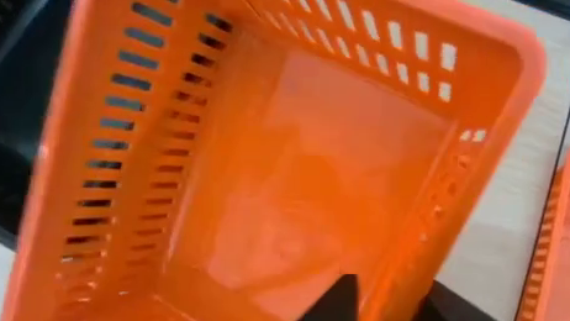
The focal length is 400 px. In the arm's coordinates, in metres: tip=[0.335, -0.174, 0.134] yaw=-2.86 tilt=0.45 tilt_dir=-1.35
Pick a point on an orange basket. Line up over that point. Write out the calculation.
Orange basket: pixel (280, 131)
Where the gripper would land: (357, 271)
Error right in the picture ≈ -0.035 m
Error up in the picture ≈ 0.056 m
Picture right, in the arm's axes = (cos(yaw), sin(yaw)) = (cos(-2.86), sin(-2.86)) = (-0.961, -0.278)
Picture up, in the arm's axes = (-sin(yaw), cos(yaw)) = (0.278, -0.961)
Move = error right × picture right + error up × picture up = -0.035 × (-0.961, -0.278) + 0.056 × (0.278, -0.961) = (0.049, -0.044) m
New position = tip + move = (0.335, -0.174) + (0.049, -0.044) = (0.384, -0.218) m
Length of the move = √(0.049² + (-0.044)²) = 0.066 m
Already lined up (within 0.02 m)? 0.066 ≥ 0.02, so no
